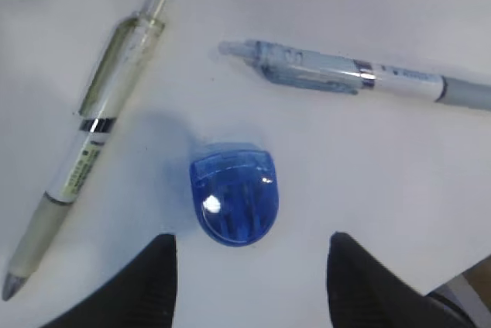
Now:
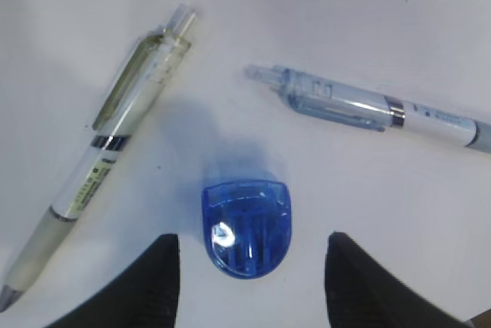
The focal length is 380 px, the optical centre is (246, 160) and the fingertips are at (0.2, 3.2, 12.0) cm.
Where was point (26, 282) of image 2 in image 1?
[29, 269]
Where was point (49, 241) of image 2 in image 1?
[48, 226]
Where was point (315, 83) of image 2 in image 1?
[286, 52]
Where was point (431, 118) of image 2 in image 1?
[399, 76]
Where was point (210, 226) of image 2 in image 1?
[200, 198]
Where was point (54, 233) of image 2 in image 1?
[52, 217]
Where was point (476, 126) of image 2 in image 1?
[444, 80]
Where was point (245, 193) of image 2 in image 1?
[231, 163]
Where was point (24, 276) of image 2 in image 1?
[26, 263]
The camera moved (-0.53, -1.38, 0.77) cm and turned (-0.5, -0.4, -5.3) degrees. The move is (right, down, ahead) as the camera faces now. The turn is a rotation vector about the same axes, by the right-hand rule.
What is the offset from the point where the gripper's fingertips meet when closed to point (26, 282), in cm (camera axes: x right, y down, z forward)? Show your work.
Match in image 1: (29, 269)
Lens distortion: small
Corrected for the turn = (29, 269) rotated by (0.5, 0.4, 5.3) degrees = (24, 245)
Shift in y = 245 - 282 = -37 px
Pixels from centre = 245 - 160 = 85 px
Depth = (focal length * move down - pixels from centre * move ahead) / shift = (380 * (-1.38) - 85 * 0.77) / (-37) = (-524.4 - 65.45) / (-37) = -589.85 / (-37) = 15.9 cm
Right of the camera = (x - centre x) * depth / focal length = (26 - 246) * 15.9 / 380 = -9.2 cm
Down from the camera = (y - centre y) * depth / focal length = (282 - 160) * 15.9 / 380 = 5.1 cm
Offset = (right, down, depth) - fingertips = (-9.2, 5.1, 15.9) - (0.2, 3.2, 12.0) = (-9.4, 1.9, 3.9) cm
Between the fingers? no
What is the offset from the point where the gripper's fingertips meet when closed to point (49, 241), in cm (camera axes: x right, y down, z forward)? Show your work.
Match in image 1: (48, 226)
Lens distortion: small
Corrected for the turn = (48, 226) rotated by (0.5, 0.4, 5.3) degrees = (47, 204)
Shift in y = 204 - 241 = -37 px
Pixels from centre = 204 - 160 = 44 px
Depth = (focal length * move down - pixels from centre * move ahead) / shift = (380 * (-1.38) - 44 * 0.77) / (-37) = (-524.4 - 33.88) / (-37) = -558.28 / (-37) = 15.1 cm
Right of the camera = (x - centre x) * depth / focal length = (49 - 246) * 15.1 / 380 = -7.8 cm
Down from the camera = (y - centre y) * depth / focal length = (241 - 160) * 15.1 / 380 = 3.2 cm
Offset = (right, down, depth) - fingertips = (-7.8, 3.2, 15.1) - (0.2, 3.2, 12.0) = (-8.0, 0.0, 3.1) cm
Between the fingers? no
